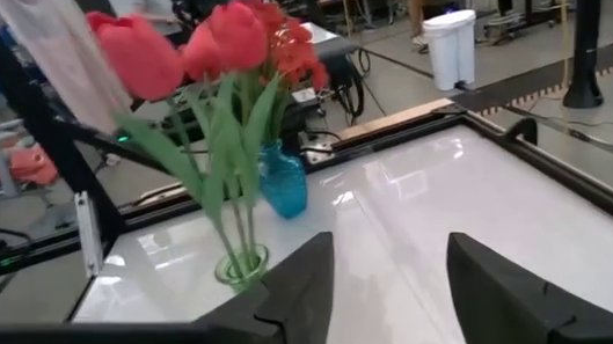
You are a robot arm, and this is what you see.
Q: How broad is the tulip at pixel [140, 55]?
A: ~2.9 cm.
Q: Which is nearer in depth, the stem at pixel [169, 99] or the green vase at pixel [254, 260]?
A: The stem.
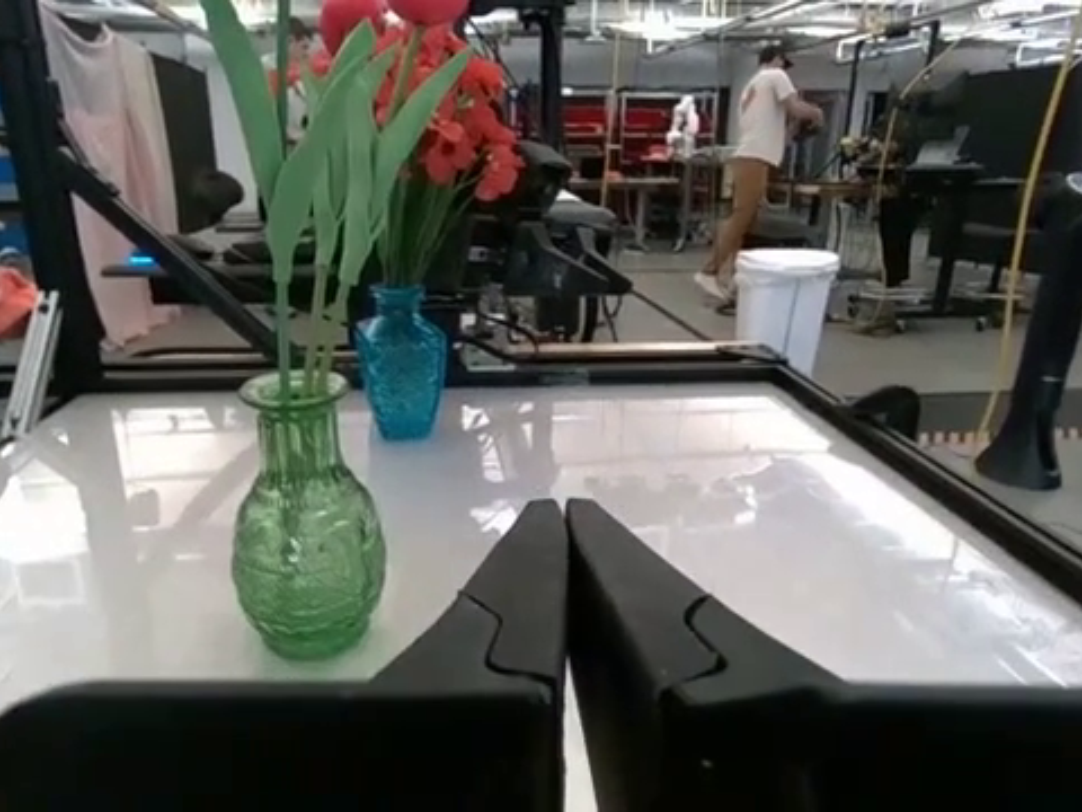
Q: How broad is the small blue vase at pixel [402, 346]?
A: ~7.0 cm.
Q: Which is nearer in depth, the small blue vase at pixel [402, 346] or the green vase at pixel [307, 522]?
A: The green vase.
